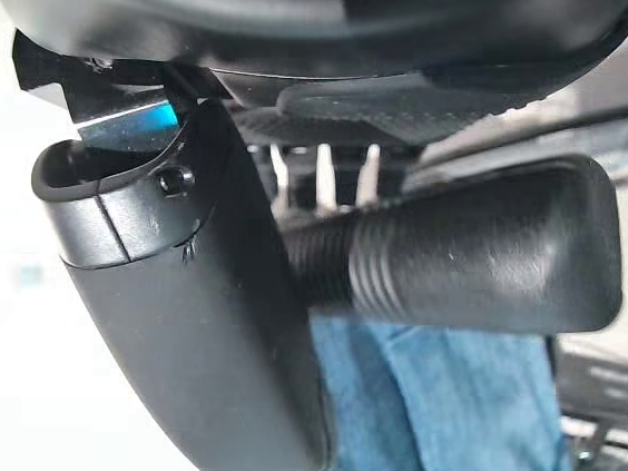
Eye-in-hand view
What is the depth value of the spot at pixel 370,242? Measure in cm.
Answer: 8.7 centimetres.
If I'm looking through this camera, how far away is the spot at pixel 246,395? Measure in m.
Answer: 0.086 metres.
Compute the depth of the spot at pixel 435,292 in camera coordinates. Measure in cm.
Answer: 7.7 centimetres.
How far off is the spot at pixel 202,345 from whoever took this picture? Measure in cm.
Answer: 7.7 centimetres.
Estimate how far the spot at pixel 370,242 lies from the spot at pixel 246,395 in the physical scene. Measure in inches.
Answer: 2.0 inches.
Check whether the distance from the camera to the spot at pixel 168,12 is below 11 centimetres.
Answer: Yep.
